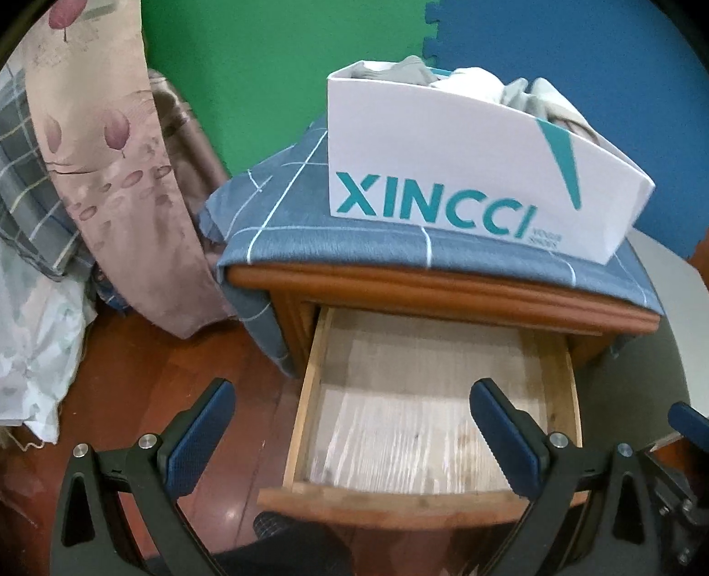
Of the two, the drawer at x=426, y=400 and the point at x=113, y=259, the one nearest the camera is the drawer at x=426, y=400.
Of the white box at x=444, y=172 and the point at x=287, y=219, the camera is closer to the white box at x=444, y=172.
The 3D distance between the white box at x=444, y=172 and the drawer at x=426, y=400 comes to 29 centimetres.
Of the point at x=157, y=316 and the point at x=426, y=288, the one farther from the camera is the point at x=157, y=316.
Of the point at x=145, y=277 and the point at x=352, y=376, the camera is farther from the point at x=145, y=277.
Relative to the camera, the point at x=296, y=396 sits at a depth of 60 centimetres.
